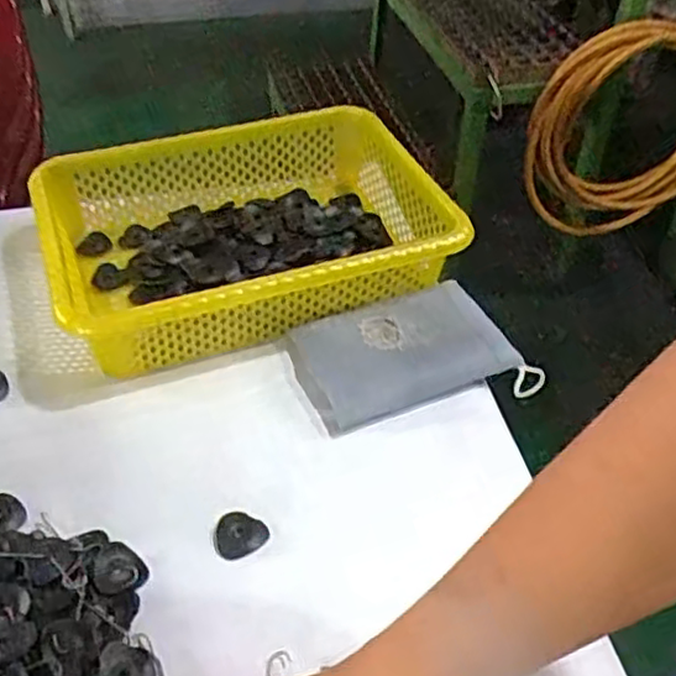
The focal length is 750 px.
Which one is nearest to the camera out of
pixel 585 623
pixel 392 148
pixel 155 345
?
pixel 585 623

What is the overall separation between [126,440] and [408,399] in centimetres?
22.5

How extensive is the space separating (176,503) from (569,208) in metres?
1.115

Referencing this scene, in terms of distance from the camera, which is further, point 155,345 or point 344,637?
point 155,345

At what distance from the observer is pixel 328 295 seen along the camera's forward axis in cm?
64.0

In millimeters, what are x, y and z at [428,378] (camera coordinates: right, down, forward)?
(72, 33, 615)

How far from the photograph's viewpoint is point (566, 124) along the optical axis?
130.9 centimetres

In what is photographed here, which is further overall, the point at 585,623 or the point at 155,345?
the point at 155,345

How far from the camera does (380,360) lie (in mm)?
615

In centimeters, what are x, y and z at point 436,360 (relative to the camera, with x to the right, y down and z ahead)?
(8.1, 1.8, 62.5)

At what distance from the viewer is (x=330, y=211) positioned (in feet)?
2.507

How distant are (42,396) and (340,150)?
1.332 feet

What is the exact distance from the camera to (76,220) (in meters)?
0.742

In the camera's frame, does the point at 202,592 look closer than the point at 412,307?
Yes

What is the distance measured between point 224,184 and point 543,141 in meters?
0.742

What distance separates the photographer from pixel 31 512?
52.8cm

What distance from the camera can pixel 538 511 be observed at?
31.1 centimetres

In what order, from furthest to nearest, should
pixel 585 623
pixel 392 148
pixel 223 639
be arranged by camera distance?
pixel 392 148 > pixel 223 639 > pixel 585 623

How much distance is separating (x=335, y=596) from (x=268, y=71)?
1.627 m

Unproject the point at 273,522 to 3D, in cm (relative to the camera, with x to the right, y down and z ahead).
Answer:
(-4.7, 13.3, 54.9)

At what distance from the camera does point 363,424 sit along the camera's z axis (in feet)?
1.960

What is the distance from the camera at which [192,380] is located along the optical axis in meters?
0.632

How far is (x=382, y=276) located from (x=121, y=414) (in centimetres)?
24.6
